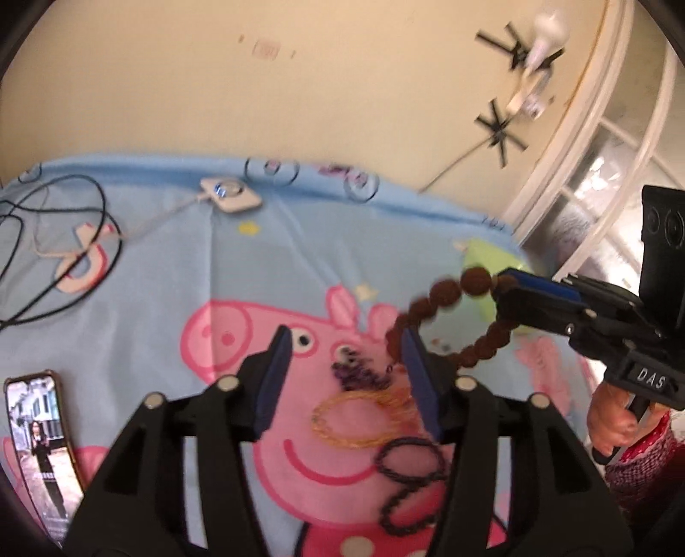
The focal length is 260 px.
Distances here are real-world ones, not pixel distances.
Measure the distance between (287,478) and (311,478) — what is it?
0.02m

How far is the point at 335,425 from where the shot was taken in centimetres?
17.4

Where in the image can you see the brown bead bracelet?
(450, 317)

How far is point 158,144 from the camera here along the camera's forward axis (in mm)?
276

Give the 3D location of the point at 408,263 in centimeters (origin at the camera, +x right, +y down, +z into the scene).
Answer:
(8.9, -1.2, 36.8)

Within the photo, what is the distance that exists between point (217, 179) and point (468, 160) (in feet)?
1.64

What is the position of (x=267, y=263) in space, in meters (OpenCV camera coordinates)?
(-0.081, -0.009, 0.268)

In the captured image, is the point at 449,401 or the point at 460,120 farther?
the point at 460,120

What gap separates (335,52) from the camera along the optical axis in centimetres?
27.7

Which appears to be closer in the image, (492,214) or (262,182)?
(262,182)

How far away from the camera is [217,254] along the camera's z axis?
24.9 cm

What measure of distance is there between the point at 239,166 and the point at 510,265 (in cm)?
49.5

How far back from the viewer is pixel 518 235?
2.307 feet

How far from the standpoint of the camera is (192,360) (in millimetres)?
166

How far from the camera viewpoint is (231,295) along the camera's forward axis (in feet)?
0.73

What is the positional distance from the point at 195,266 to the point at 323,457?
0.665ft

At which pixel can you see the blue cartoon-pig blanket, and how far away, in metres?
(180, 266), 0.219 metres

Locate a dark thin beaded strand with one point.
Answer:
[407,484]

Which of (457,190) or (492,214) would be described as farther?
(492,214)

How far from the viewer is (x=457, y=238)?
0.51 m
